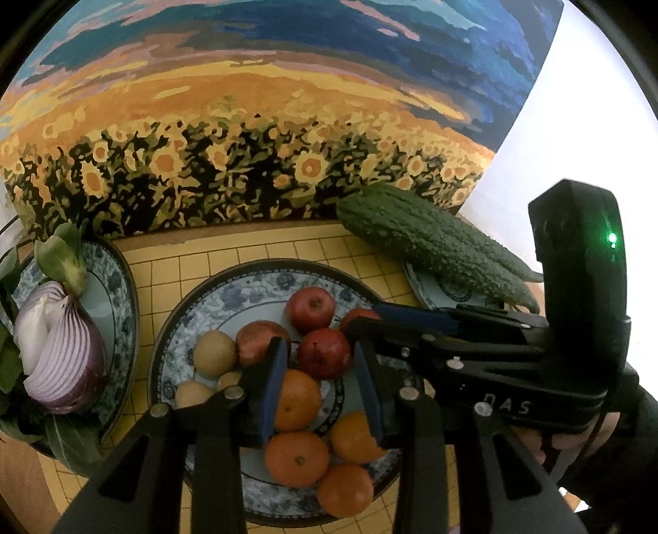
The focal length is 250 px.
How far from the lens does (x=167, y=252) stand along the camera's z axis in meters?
0.173

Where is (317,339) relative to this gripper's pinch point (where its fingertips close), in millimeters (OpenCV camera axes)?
(0, -3, 3)

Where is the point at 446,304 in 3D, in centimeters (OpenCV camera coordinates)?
(12.3, 2.2, 21.8)

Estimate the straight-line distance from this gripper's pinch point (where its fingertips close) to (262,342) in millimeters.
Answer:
29

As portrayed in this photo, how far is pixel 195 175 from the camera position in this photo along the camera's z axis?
15.6cm

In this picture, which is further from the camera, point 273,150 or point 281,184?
point 281,184

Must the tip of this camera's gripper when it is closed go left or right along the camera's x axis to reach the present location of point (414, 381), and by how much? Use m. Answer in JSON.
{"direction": "right", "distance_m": 0.068}

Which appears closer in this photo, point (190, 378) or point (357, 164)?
point (190, 378)

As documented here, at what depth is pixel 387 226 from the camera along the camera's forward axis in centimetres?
17.6

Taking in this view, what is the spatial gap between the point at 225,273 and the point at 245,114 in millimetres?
106

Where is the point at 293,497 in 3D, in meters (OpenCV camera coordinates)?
(-0.015, 0.128, 0.107)

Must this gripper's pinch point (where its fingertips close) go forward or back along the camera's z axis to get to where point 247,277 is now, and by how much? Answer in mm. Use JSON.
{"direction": "forward", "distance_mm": 36}

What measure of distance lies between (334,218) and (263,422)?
0.203 m

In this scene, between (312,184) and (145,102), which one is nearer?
(145,102)

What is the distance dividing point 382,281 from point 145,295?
0.192m

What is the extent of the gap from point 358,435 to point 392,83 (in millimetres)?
229

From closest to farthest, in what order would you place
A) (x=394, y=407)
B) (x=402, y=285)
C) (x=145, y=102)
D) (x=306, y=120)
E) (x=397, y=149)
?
(x=394, y=407)
(x=145, y=102)
(x=306, y=120)
(x=397, y=149)
(x=402, y=285)

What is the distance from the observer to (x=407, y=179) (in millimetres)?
224

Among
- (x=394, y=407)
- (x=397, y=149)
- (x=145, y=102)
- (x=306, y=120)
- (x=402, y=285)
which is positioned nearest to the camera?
(x=394, y=407)

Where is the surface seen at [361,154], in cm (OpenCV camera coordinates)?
(3.6, -10.3, 18.6)

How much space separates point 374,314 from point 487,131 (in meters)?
0.228

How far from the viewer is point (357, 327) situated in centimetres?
13.8

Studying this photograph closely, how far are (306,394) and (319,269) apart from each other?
9.0 centimetres

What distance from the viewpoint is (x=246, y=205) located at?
19.6 cm

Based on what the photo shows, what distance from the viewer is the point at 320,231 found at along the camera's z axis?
0.738ft

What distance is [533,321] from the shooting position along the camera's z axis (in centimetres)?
12.5

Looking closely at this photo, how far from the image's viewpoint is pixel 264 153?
162mm
